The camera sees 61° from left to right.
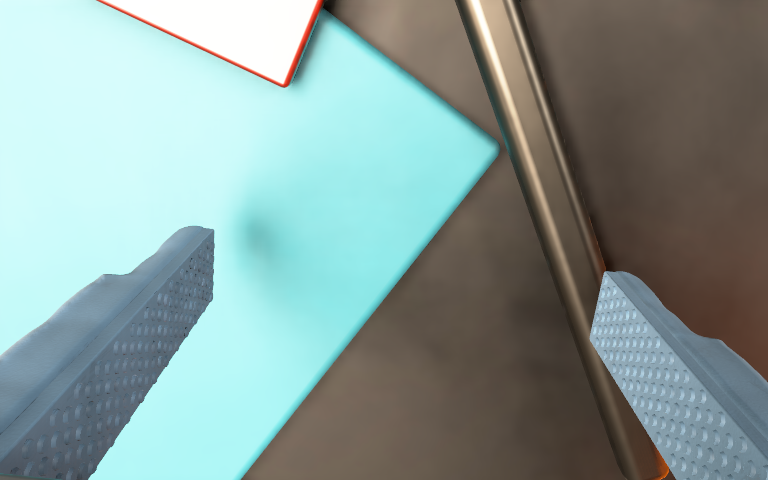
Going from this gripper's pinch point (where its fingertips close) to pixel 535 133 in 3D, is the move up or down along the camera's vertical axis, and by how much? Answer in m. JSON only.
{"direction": "up", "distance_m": 0.048}

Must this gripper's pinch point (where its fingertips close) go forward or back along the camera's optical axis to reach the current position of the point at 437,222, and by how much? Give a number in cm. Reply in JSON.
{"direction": "forward", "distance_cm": 2.4}

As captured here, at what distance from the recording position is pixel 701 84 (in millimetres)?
223

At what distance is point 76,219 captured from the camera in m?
0.23

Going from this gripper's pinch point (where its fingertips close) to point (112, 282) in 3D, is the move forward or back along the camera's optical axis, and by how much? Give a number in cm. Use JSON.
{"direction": "back", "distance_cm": 5.3}

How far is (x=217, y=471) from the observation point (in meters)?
0.26

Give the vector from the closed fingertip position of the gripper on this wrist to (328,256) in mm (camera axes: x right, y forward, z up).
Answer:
(-27, 28, 8)

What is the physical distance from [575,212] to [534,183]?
0.02 m

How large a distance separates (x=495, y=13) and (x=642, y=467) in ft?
0.57

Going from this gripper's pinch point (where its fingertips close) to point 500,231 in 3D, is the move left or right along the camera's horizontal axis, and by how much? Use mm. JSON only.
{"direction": "right", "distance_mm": 36}

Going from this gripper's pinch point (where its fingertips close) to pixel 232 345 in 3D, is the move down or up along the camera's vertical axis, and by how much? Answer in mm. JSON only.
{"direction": "down", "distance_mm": 25}

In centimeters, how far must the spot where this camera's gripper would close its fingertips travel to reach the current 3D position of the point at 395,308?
4.4

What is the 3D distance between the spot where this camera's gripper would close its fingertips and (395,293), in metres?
0.04

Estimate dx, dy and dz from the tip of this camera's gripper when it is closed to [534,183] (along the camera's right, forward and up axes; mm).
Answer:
(43, 9, 33)

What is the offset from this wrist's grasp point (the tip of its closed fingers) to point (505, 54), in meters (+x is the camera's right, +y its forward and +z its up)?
(0.031, -0.004, 0.072)

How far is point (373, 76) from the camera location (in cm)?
21.6

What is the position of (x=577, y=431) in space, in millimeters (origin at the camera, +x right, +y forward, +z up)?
(78, 265, -77)

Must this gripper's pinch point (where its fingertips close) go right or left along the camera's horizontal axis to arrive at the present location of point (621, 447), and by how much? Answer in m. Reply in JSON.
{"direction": "right", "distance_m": 0.082}

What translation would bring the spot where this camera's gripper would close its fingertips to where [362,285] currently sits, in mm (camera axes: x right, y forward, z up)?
(-15, 31, -2)
